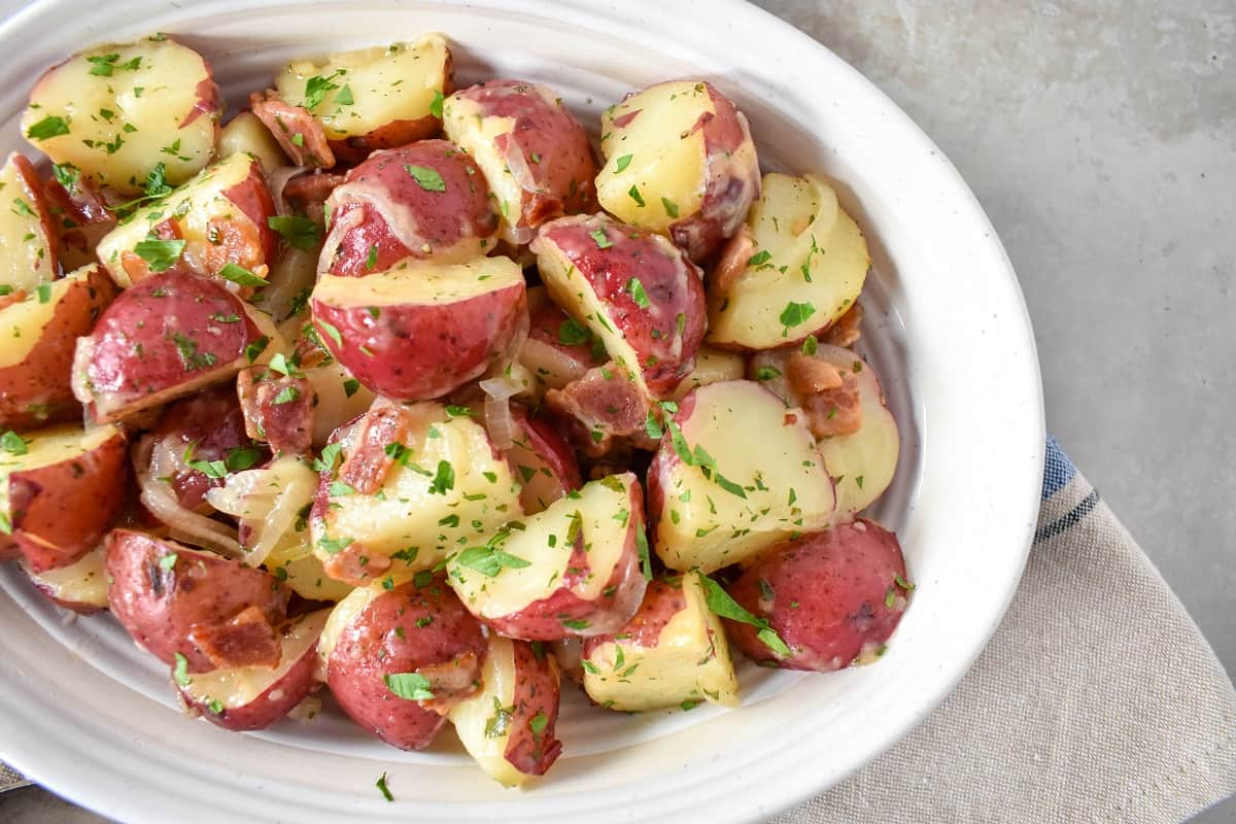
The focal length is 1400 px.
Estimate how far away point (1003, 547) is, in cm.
32.2
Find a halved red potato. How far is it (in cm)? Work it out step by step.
Position in the image: (421, 323)
Edges: (320, 336), (525, 309)
Size in pixels = √((525 - 320)² + (336 - 309)²) = 207 px
Physical size ≈ 4.3 cm
Distance = focal length × physical size / size in pixels = 1400 × 4.3 / 207 = 29.1 cm
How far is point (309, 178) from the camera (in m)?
0.325
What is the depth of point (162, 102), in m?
0.315
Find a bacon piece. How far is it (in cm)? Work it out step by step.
Position in the image: (292, 128)
Edges: (253, 93), (332, 166)
Size in pixels = √((332 - 253)² + (166 - 93)²) = 108 px
Physical size ≈ 2.5 cm
Distance = focal length × physical size / size in pixels = 1400 × 2.5 / 108 = 32.4 cm
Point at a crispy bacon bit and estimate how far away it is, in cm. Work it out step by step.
Position in the image: (240, 640)
Edges: (190, 639), (278, 643)
Size in pixels = √((278 - 190)² + (643 - 639)²) = 88 px
Physical size ≈ 1.9 cm
Distance = focal length × physical size / size in pixels = 1400 × 1.9 / 88 = 30.2 cm
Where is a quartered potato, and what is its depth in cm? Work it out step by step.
Position in the image: (128, 113)
Edges: (21, 118), (221, 109)
Size in pixels = √((221 - 21)² + (118 - 109)²) = 200 px
Physical size ≈ 4.5 cm
Distance = focal length × physical size / size in pixels = 1400 × 4.5 / 200 = 31.5 cm
